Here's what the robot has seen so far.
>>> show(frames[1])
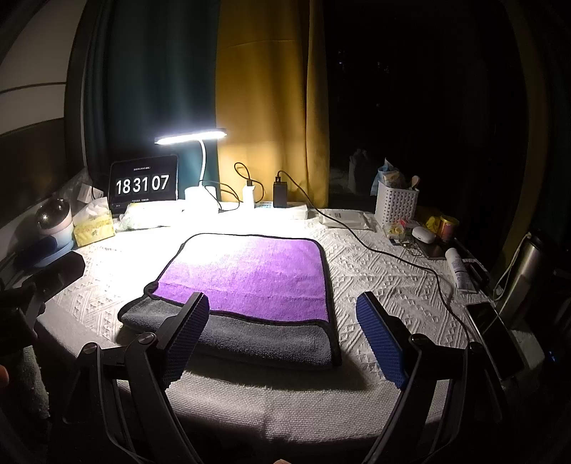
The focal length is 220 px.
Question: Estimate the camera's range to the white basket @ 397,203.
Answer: Estimated at 0.52 m.

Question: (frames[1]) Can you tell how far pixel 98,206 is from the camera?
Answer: 0.43 m from the camera.

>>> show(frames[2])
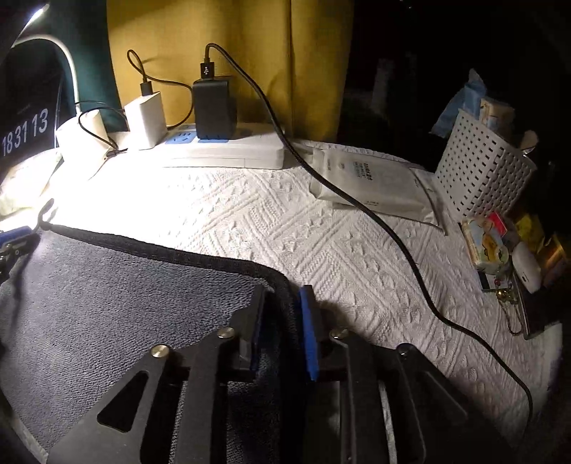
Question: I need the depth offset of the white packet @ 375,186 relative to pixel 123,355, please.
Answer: By about 0.11 m.

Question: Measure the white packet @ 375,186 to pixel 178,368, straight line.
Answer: approx 0.20 m

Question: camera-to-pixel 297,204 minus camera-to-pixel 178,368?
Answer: 0.13 m behind.

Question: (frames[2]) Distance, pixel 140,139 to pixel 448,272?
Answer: Just about 0.34 m.

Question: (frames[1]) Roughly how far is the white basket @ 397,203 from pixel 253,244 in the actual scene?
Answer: Roughly 0.38 m.

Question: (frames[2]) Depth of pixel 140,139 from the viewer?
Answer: Its depth is about 0.19 m.

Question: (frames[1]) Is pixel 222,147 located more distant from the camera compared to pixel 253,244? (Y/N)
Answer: Y

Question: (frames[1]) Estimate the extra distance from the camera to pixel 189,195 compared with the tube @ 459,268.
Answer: About 0.25 m further away.

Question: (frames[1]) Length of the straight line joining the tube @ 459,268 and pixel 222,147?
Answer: Somewhere around 0.68 m.

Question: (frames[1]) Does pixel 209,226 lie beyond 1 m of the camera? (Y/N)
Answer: N

